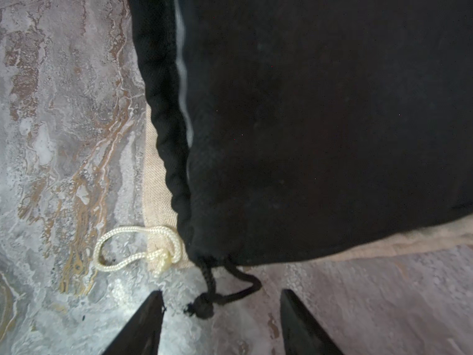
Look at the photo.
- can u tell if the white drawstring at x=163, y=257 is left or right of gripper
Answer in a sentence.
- Relative to the gripper, the white drawstring is on the left.
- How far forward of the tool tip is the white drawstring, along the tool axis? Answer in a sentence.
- To be level with the white drawstring, the gripper must still advance 39 millimetres.
